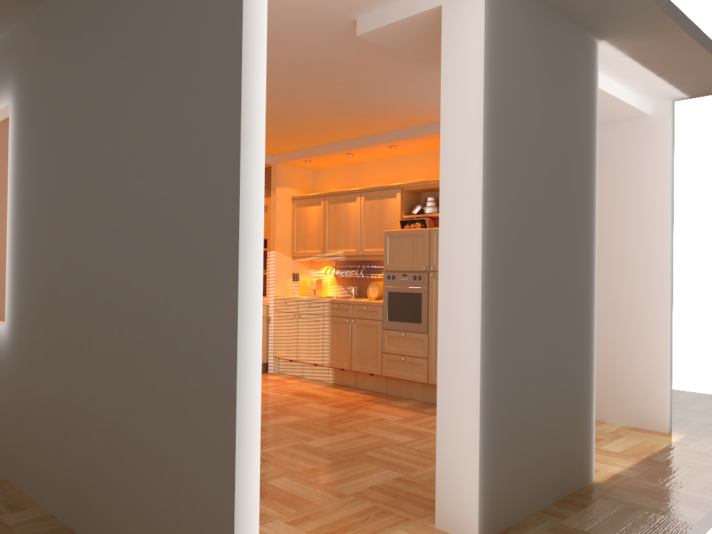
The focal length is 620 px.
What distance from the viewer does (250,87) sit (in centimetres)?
206

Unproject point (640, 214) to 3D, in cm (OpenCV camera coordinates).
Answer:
(237, -44, 514)

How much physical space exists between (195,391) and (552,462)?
2133 millimetres

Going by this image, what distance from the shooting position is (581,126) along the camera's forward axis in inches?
143

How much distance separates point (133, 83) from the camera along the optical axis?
2591mm

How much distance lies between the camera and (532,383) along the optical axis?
3236mm

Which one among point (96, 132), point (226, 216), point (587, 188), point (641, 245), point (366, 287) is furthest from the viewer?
point (366, 287)

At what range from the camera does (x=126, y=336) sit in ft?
8.51

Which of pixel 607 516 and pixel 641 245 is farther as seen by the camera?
pixel 641 245

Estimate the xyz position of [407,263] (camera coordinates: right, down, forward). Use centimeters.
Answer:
(51, -3, 615)

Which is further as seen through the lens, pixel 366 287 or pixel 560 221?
pixel 366 287

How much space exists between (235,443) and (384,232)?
4.47m

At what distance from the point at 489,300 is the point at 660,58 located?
236 centimetres

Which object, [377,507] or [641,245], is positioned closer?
[377,507]

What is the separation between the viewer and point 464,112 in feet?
9.75

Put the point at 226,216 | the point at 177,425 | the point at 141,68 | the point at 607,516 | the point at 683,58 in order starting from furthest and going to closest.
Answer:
1. the point at 683,58
2. the point at 607,516
3. the point at 141,68
4. the point at 177,425
5. the point at 226,216

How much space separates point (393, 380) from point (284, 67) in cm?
338

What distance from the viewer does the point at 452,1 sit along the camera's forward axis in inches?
119

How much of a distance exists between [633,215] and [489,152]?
2817 mm

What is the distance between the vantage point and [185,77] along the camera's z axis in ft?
7.51

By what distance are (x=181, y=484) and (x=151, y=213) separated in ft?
3.43

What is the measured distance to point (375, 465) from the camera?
402 centimetres

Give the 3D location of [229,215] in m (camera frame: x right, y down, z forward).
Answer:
(-0.43, -0.17, 2.07)
